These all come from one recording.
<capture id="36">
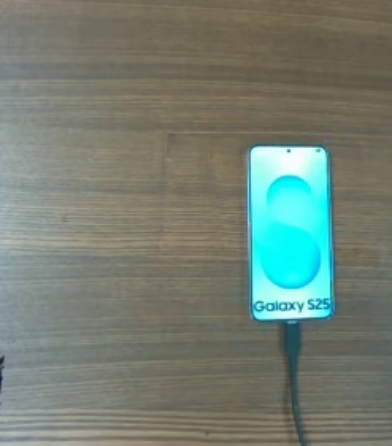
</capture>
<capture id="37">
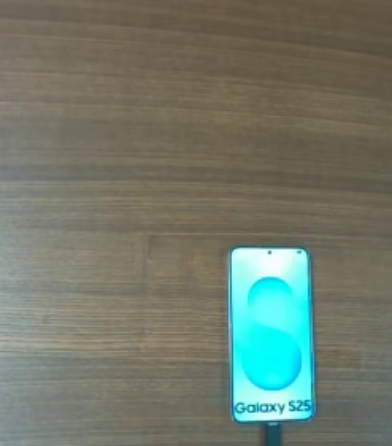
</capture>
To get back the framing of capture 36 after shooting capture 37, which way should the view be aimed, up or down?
down
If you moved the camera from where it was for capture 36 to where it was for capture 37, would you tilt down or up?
up
